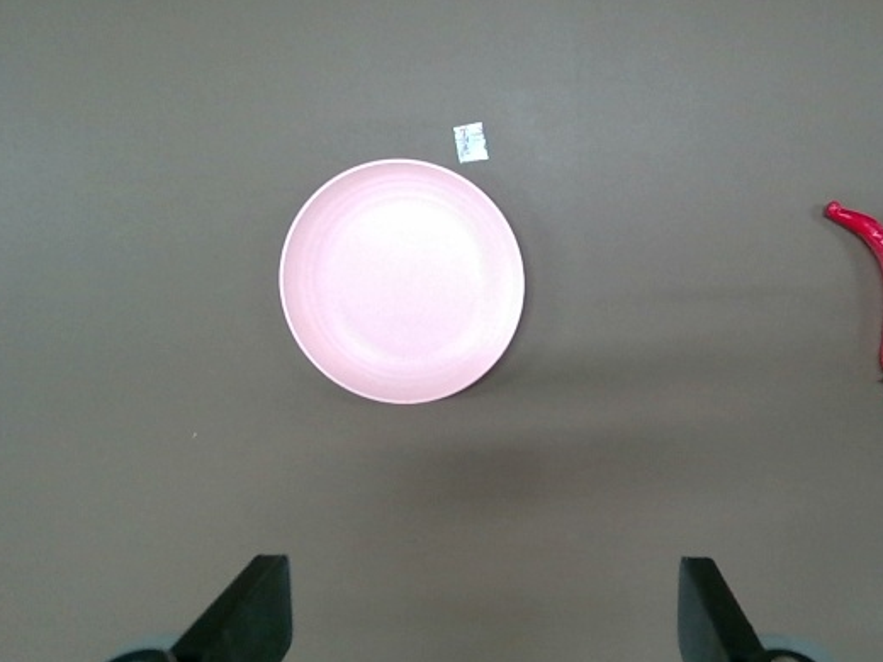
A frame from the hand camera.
Would you say the small white tag near (472, 150) is less than 0.3 metres from the gripper's fingertips? True or false? False.
How should I move, left or right, to get my gripper in line with the pink plate near (399, 274)? Left.
Along the tool's up/down axis, how far is the pink plate near (399, 274) from the gripper's pointing line? 0.069 metres up.
Would the hand remain short of the pink plate near (399, 274) following a 0.5 metres forward move along its axis? True or false? False.
